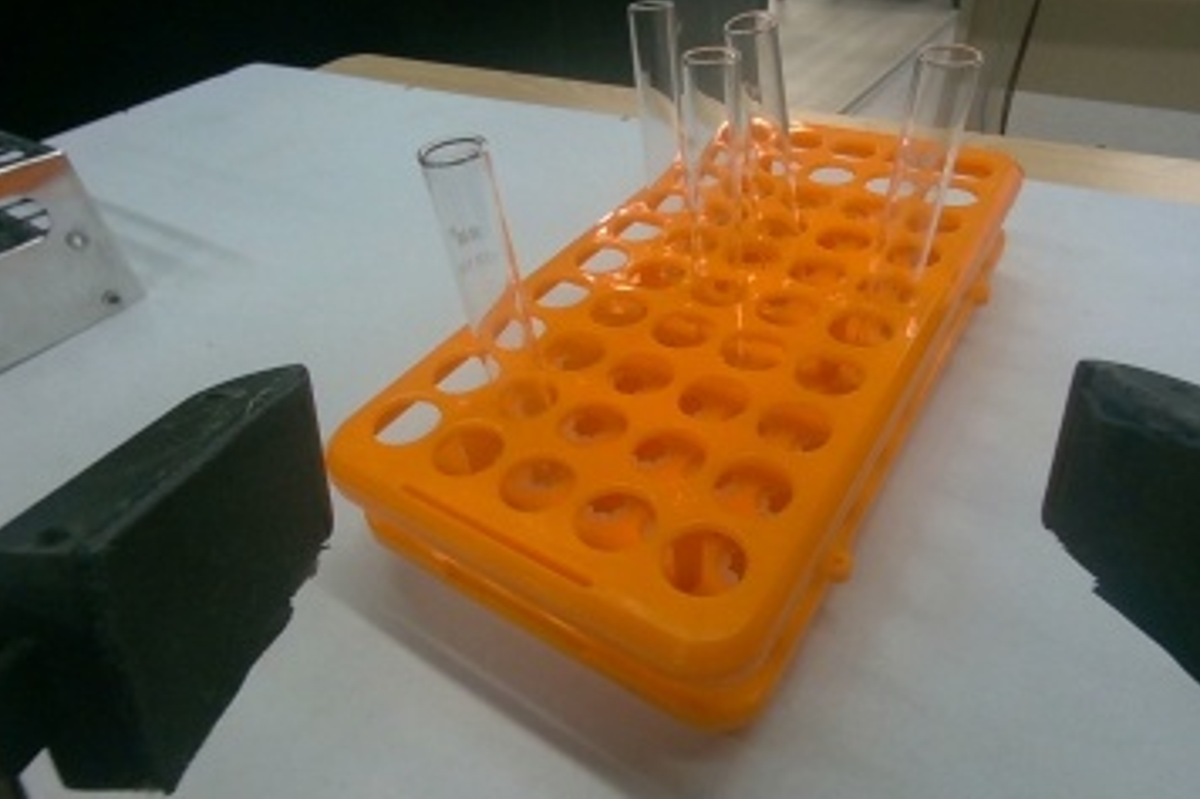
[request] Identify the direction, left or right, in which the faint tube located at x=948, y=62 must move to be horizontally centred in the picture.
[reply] left
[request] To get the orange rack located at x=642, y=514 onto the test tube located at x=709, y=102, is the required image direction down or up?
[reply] up
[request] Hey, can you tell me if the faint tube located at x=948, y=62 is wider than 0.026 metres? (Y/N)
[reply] N
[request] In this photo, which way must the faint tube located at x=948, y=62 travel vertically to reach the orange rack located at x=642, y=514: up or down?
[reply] down
